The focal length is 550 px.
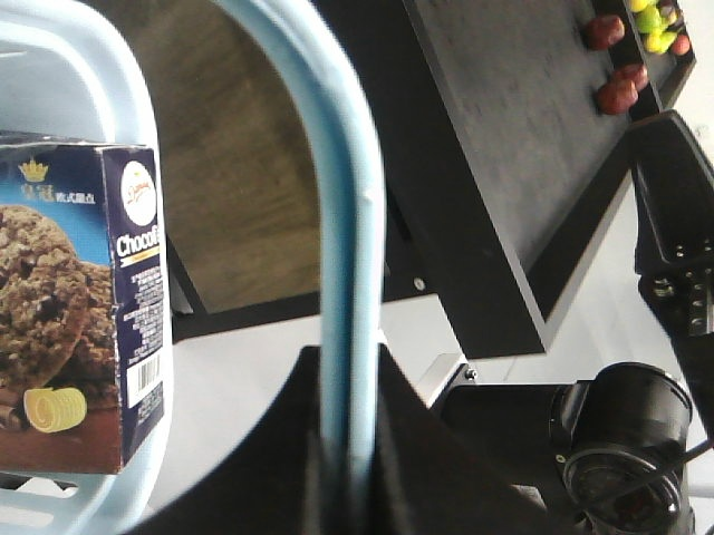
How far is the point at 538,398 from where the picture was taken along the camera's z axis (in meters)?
0.41

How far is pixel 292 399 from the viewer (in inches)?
3.74

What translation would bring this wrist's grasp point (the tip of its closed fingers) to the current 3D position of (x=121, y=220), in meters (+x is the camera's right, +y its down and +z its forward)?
(-0.083, -0.039, 0.086)

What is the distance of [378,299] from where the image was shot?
0.290 feet

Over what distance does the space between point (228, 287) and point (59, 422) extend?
79.0 centimetres

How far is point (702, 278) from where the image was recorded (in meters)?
0.28

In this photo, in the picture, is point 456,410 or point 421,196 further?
point 421,196

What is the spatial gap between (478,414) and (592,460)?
0.11m

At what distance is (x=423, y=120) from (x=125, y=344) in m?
0.48

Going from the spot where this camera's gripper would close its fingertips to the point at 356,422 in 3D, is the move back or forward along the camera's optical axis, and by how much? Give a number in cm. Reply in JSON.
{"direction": "back", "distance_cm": 3.5}

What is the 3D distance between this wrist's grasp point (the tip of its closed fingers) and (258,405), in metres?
1.22

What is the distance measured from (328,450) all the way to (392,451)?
1.5 centimetres

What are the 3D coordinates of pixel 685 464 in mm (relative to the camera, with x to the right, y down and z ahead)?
(197, 128, 320)

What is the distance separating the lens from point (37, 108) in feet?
0.72

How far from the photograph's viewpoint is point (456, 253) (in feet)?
2.20

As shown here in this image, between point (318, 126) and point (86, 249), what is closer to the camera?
point (318, 126)

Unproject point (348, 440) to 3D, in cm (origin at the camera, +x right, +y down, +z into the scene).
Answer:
(0.1, 3.0, 8.3)

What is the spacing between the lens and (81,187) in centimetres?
19.9

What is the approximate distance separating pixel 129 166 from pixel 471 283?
0.53 metres

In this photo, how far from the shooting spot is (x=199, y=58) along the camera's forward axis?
753mm

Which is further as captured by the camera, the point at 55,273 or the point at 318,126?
the point at 55,273

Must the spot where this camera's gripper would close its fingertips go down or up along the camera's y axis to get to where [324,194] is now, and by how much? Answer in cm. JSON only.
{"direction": "up", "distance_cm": 3.7}

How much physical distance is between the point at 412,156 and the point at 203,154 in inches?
13.41

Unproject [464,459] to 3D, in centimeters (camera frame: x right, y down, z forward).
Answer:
(1.7, 3.1, 7.9)

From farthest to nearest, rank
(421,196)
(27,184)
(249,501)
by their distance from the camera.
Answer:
(421,196) > (27,184) > (249,501)

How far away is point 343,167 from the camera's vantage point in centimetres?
8.2

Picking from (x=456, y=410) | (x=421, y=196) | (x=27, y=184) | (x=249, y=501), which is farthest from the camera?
(x=421, y=196)
